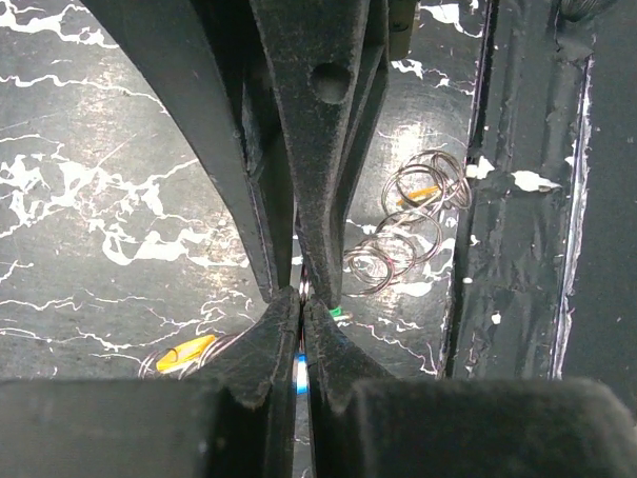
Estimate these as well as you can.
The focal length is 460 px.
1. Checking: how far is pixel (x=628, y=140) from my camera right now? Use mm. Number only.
295
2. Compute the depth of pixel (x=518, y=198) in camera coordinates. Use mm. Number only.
293
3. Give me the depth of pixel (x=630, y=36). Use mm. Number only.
300
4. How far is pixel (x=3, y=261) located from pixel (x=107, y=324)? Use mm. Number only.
76
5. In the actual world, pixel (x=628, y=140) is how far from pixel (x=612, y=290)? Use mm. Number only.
97
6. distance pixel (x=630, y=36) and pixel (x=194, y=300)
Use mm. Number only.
328
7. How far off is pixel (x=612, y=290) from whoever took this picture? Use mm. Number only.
289
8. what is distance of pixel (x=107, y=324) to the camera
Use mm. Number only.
273
